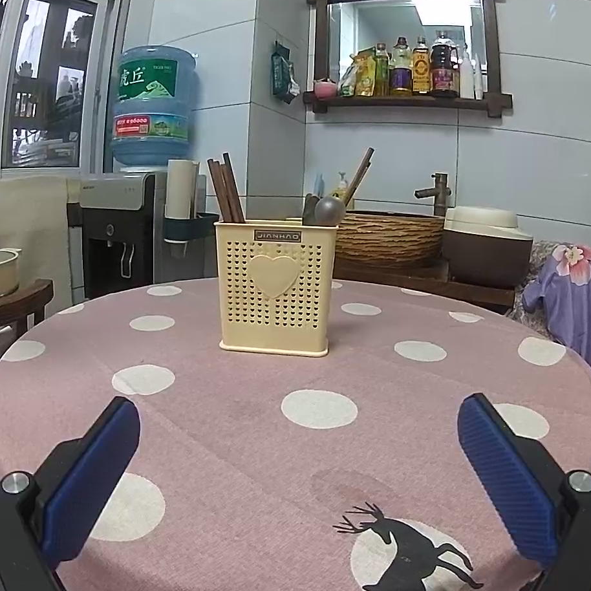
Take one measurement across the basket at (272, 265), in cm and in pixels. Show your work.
Actual size: about 13.2 cm
Opposite edges: (219, 282), (330, 291)
Size in the image = sqrt((330 - 219)^2 + (291 - 282)^2) = 111 px
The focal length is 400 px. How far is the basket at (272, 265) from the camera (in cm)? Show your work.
Distance = focal length * actual size / size in the image = 400 * 13.2 / 111 = 47.6 cm
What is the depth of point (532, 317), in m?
0.843
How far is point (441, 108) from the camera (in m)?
1.274
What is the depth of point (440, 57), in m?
1.140
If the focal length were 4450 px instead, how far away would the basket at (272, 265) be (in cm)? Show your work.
Distance = focal length * actual size / size in the image = 4450 * 13.2 / 111 = 529.2 cm
